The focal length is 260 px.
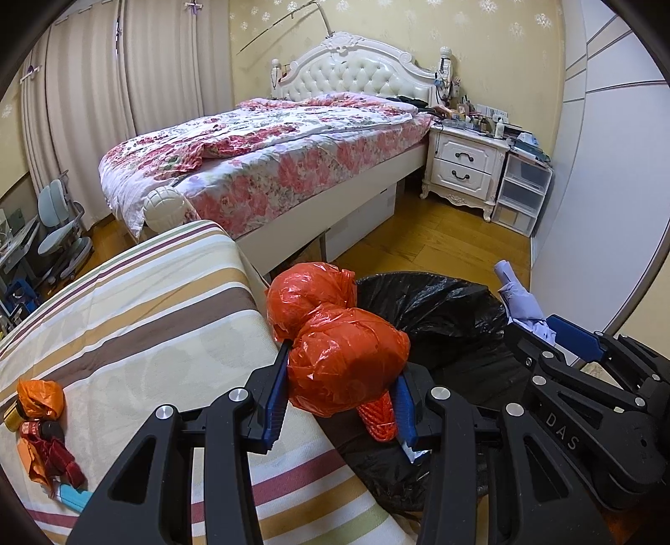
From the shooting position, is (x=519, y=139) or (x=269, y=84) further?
(x=269, y=84)

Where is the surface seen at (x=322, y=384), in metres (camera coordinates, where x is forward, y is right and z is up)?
(0.084, -0.006, -0.036)

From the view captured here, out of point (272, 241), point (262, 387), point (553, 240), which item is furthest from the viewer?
point (553, 240)

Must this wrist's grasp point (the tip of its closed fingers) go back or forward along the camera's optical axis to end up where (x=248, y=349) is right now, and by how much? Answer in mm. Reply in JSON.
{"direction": "forward", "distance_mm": 36}

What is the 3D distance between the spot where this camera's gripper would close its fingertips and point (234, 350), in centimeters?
8.1

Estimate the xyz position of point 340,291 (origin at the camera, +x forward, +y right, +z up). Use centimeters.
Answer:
(11.8, 0.1, -0.4)

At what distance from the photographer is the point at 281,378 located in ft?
0.284

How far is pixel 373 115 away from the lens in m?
1.073

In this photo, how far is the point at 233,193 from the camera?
22.35 inches

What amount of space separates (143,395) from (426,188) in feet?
6.123

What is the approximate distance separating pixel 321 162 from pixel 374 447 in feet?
2.613

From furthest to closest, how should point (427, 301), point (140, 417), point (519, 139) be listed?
point (519, 139)
point (427, 301)
point (140, 417)

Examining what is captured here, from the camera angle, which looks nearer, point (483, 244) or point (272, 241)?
point (272, 241)

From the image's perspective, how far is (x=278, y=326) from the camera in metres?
0.110

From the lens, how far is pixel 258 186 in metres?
0.625

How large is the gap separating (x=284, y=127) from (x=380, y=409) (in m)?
0.858

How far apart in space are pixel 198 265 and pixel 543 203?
1.905 m

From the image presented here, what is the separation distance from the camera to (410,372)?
9.2 centimetres

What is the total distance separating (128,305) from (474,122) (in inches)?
79.54

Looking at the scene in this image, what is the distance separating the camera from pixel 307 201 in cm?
82.0

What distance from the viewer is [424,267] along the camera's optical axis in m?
1.193

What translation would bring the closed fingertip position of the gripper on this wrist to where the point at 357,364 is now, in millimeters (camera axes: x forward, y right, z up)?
(-45, 7, 6)

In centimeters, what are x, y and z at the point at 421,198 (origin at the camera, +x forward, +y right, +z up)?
(171.9, 60.1, 60.5)

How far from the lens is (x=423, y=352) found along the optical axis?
316mm

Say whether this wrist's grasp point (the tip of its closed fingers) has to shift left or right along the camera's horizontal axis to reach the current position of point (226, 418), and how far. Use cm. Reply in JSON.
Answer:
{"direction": "left", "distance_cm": 3.3}

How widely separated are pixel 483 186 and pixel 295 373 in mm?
1746
